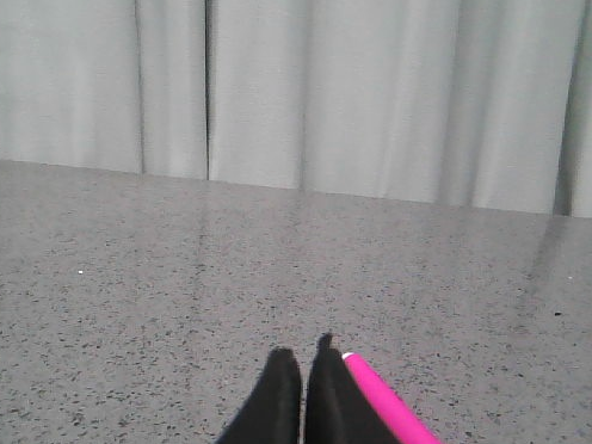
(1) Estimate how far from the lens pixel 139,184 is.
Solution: 61.5 centimeters
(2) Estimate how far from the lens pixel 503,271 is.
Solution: 48.1 centimeters
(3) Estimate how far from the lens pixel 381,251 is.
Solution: 49.9 centimeters
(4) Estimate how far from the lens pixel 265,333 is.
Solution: 34.7 centimeters
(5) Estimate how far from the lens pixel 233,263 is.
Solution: 44.3 centimeters
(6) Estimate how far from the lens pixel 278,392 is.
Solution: 9.3 centimeters
